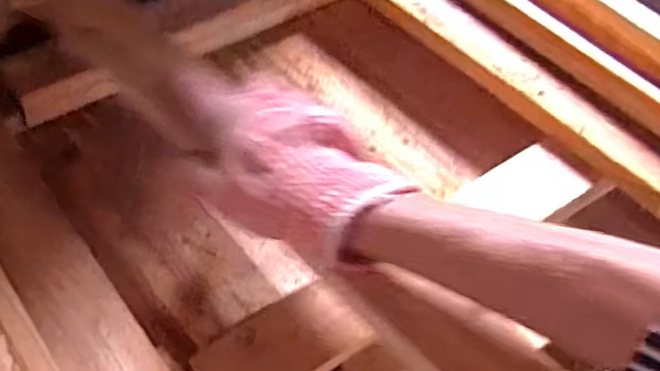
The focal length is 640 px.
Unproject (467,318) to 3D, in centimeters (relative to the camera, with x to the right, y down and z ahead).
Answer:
(7.1, 7.1, 34.1)

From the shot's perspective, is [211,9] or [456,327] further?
[211,9]

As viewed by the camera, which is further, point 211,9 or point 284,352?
point 211,9

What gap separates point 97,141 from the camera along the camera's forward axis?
0.533 meters

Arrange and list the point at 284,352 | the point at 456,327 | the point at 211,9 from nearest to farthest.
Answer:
the point at 456,327 < the point at 284,352 < the point at 211,9

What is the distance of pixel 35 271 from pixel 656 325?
33.2 cm

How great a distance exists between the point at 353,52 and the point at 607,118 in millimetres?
231

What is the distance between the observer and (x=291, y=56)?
613 mm

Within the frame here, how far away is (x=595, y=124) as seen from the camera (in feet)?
1.704

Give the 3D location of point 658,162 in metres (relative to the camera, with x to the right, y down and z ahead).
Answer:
(0.235, -0.014, 0.498)

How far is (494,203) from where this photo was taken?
476 mm

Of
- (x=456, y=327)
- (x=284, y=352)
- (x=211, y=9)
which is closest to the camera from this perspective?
(x=456, y=327)

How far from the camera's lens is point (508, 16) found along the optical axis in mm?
579

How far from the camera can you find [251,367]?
0.378 m

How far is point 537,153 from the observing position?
1.676 feet

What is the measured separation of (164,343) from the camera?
42.1 cm

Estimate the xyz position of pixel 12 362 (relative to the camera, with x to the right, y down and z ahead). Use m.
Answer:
(-0.174, 0.097, 0.325)

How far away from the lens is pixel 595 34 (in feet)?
1.855

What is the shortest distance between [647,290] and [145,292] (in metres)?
0.314

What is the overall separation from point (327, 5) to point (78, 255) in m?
0.373

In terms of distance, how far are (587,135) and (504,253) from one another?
0.835 ft

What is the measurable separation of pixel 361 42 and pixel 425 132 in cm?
12.7
